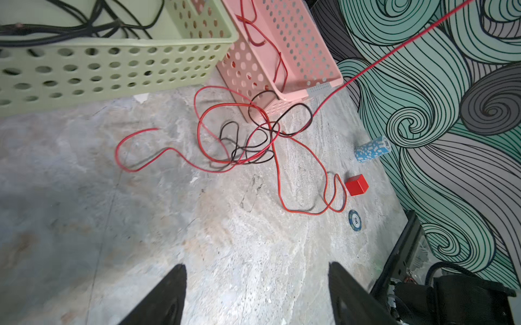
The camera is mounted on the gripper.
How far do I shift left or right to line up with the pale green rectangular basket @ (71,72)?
14.4 cm to the left
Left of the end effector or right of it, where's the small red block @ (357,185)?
right
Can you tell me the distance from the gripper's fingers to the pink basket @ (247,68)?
23.4 cm
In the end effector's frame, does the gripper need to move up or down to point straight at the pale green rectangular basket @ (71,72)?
up
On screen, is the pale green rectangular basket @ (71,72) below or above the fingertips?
above
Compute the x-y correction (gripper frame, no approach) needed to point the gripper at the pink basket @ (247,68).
1.3 cm to the left and 8.7 cm up
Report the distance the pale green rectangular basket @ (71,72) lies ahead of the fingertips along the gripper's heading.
9.5 cm
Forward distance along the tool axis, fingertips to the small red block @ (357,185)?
26.2 cm
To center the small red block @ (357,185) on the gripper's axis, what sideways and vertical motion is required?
21.1 cm to the right and 11.9 cm down
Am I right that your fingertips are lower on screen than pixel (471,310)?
no
